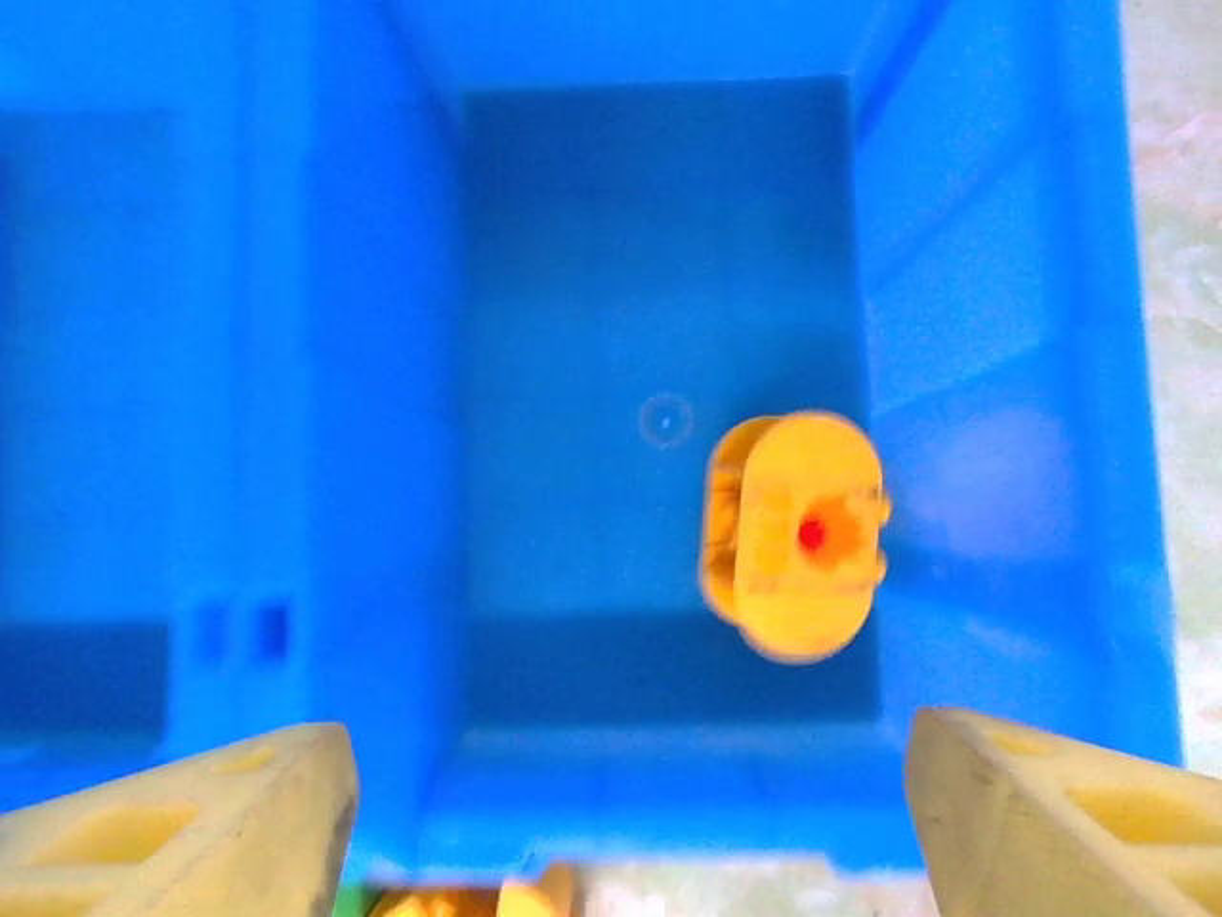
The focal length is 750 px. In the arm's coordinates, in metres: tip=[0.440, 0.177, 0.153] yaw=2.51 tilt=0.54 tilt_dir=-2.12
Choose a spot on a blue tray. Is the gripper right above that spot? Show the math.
Blue tray: pixel (396, 304)
Where the gripper would land: (652, 626)
Error right in the picture ≈ -0.055 m
Error up in the picture ≈ 0.082 m
Picture right, in the arm's axes = (cos(yaw), sin(yaw)) = (cos(2.51), sin(2.51)) = (-0.807, 0.590)
Picture up, in the arm's axes = (-sin(yaw), cos(yaw)) = (-0.590, -0.807)
Move = error right × picture right + error up × picture up = -0.055 × (-0.807, 0.590) + 0.082 × (-0.590, -0.807) = (-0.004, -0.099) m
Target = tip + move = (0.440, 0.177) + (-0.004, -0.099) = (0.436, 0.078) m
Distance to move = √((-0.004)² + (-0.099)²) = 0.099 m
Lined up (within 0.02 m)? 0.099 ≥ 0.02, so no
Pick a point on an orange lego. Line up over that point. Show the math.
Orange lego: pixel (795, 497)
Where the gripper would land: (652, 626)
Error right in the picture ≈ 0.039 m
Error up in the picture ≈ 0.036 m
Picture right, in the arm's axes = (cos(yaw), sin(yaw)) = (cos(2.51), sin(2.51)) = (-0.807, 0.590)
Picture up, in the arm's axes = (-sin(yaw), cos(yaw)) = (-0.590, -0.807)
Move = error right × picture right + error up × picture up = 0.039 × (-0.807, 0.590) + 0.036 × (-0.590, -0.807) = (-0.053, -0.006) m
Target = tip + move = (0.440, 0.177) + (-0.053, -0.006) = (0.387, 0.171) m
Distance to move = √((-0.053)² + (-0.006)²) = 0.053 m
Already lined up (within 0.02 m)? 0.053 ≥ 0.02, so no
